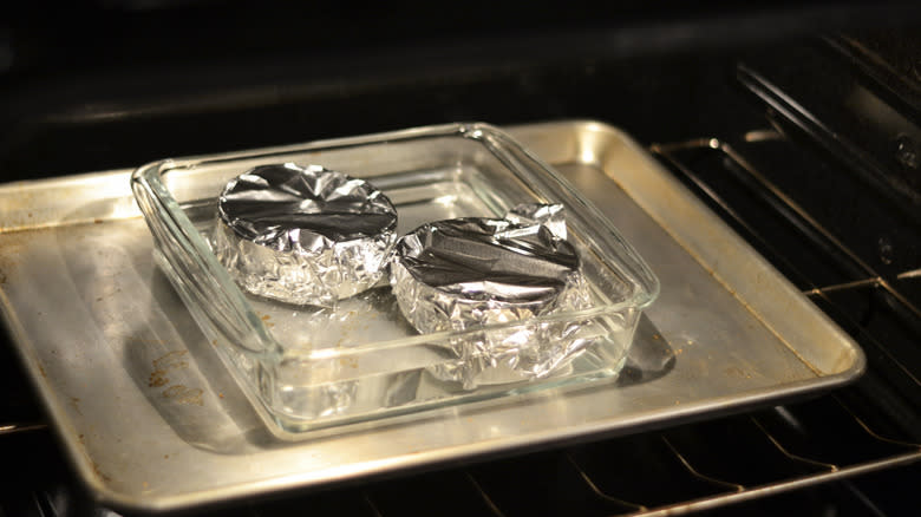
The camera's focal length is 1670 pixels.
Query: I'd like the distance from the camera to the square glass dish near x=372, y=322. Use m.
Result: Around 0.906 m
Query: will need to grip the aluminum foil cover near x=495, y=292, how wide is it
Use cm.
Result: Around 10.1 cm
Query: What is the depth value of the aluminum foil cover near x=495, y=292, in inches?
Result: Around 34.4 in
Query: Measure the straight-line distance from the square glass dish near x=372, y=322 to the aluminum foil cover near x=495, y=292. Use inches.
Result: Around 3.0 in
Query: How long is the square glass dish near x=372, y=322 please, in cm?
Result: Around 26.1 cm
